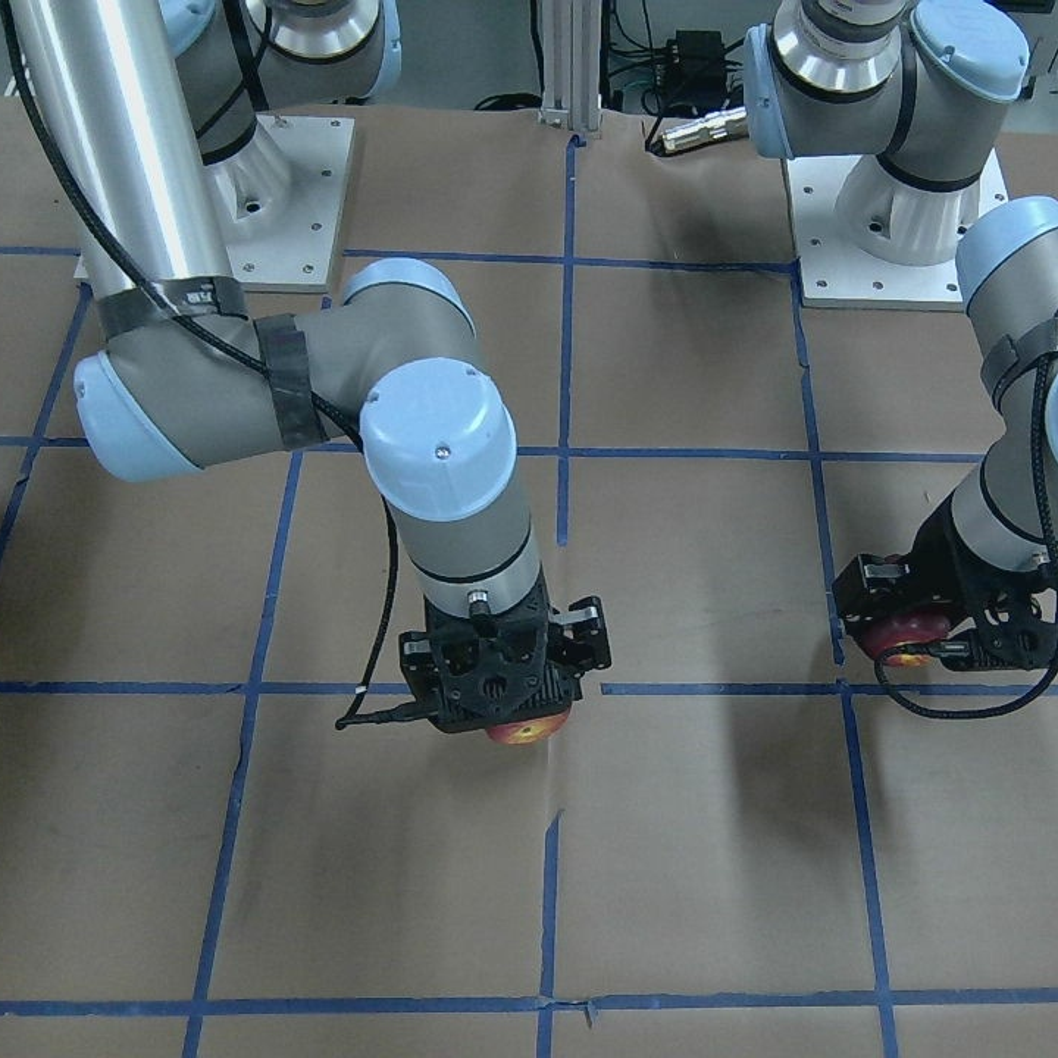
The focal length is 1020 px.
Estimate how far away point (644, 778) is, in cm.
82.2
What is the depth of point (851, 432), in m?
0.995
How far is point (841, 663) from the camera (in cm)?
87.4
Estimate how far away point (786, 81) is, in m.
0.907
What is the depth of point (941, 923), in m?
0.774
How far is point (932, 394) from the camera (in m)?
1.030
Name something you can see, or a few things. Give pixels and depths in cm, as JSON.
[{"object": "aluminium frame post", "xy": [572, 30], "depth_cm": 109.0}]
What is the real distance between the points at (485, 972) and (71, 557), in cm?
51.2
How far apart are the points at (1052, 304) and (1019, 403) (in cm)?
5.8
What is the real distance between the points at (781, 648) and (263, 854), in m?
0.445
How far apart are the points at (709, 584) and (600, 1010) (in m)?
0.357
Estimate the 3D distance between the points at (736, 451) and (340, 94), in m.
0.514
